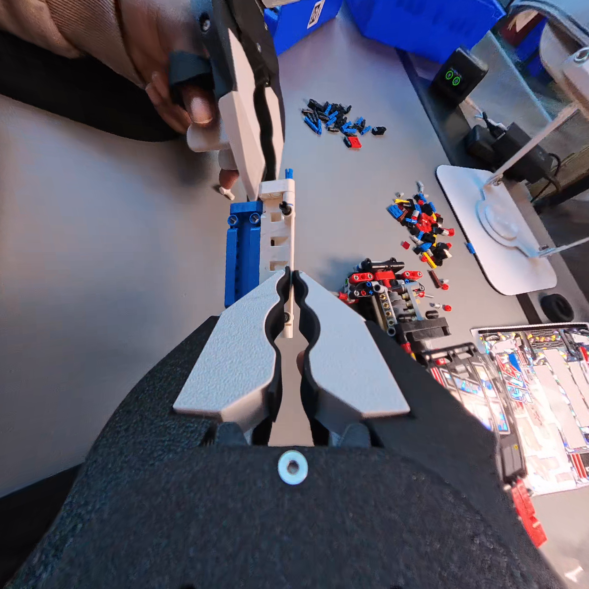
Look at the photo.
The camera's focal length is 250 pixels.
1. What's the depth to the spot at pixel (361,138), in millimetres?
about 361 mm
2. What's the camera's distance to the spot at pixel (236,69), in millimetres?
about 158 mm
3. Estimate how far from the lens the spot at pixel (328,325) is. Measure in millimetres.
about 92 mm
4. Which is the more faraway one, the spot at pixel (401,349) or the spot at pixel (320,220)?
the spot at pixel (320,220)
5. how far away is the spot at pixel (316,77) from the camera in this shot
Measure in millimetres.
about 380 mm
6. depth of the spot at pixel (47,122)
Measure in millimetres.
about 216 mm
